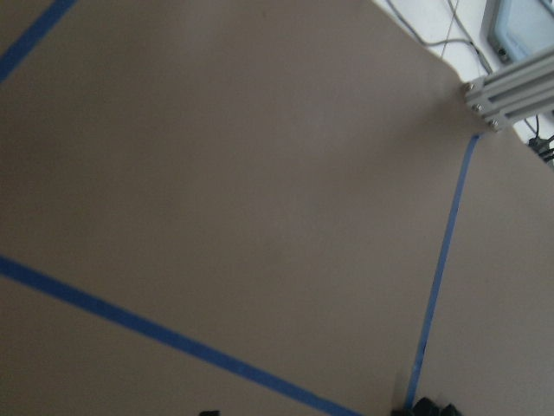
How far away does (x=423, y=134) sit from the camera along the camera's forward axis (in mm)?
433

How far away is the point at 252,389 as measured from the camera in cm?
28.9

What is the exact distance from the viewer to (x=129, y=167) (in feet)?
0.91

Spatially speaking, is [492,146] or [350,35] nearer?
[350,35]

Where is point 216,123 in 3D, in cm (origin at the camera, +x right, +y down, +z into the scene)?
(-4.7, -6.8, 31.6)

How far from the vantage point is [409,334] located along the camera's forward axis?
370 millimetres

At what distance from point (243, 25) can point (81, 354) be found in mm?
280

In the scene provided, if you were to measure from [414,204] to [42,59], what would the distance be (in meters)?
0.34

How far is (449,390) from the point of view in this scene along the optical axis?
1.251 ft

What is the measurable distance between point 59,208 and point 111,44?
12.3 centimetres

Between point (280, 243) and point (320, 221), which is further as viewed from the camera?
point (320, 221)

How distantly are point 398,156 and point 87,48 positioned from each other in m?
0.29

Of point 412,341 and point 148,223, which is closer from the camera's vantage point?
point 148,223

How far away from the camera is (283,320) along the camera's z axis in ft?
1.02

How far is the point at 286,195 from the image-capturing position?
1.095ft

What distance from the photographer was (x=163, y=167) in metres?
0.29

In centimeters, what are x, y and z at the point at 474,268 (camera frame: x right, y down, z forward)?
(21.2, 6.2, 43.2)

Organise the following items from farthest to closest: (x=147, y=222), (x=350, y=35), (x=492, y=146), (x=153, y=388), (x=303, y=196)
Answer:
(x=492, y=146) → (x=350, y=35) → (x=303, y=196) → (x=147, y=222) → (x=153, y=388)

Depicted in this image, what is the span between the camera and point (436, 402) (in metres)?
0.37

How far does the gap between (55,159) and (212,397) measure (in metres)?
0.19

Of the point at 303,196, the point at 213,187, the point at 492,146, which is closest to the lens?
the point at 213,187

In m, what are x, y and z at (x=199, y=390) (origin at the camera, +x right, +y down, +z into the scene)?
(-0.052, 0.120, 0.269)

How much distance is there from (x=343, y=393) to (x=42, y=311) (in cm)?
22.8
